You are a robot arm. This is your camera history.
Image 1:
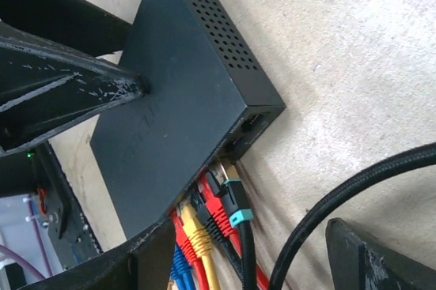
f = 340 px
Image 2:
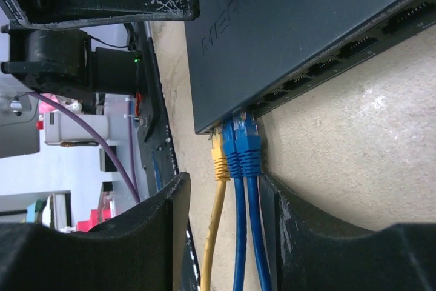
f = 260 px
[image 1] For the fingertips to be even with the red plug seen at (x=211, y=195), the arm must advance 4 centimeters.
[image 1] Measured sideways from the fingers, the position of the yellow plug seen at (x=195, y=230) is 3 centimeters left.
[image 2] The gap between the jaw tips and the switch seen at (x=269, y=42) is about 8 centimeters.
